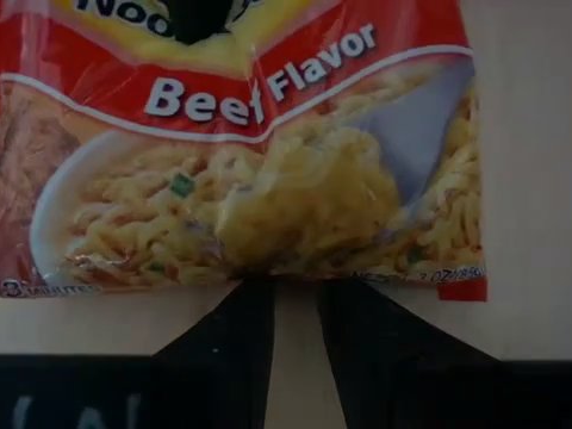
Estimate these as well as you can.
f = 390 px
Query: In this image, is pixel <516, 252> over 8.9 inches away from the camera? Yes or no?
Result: no
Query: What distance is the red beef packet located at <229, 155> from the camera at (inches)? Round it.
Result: 3
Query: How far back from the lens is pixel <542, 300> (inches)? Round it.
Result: 4
